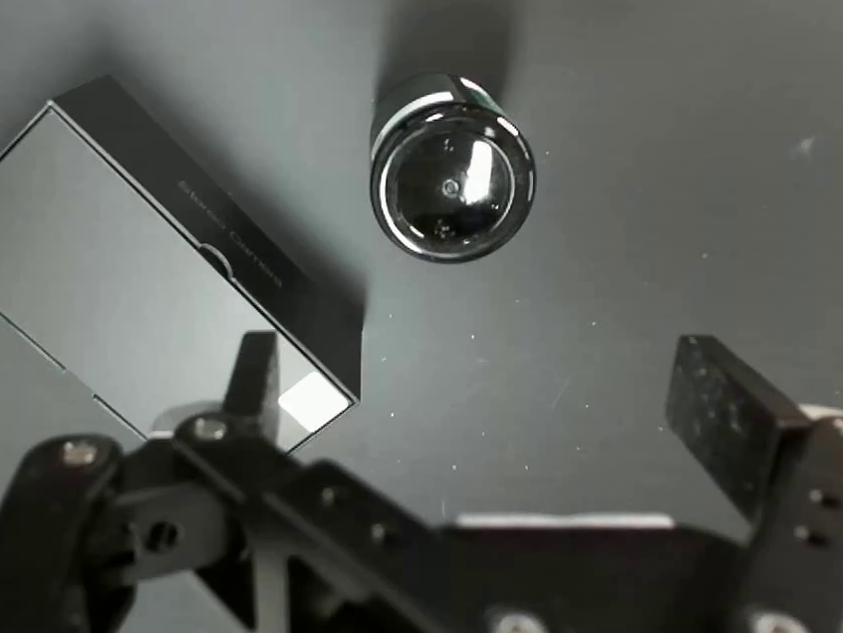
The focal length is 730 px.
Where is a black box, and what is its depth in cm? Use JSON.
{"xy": [119, 275], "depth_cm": 34.0}
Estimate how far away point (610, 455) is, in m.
0.46
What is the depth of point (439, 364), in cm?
43.9
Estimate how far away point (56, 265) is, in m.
0.34
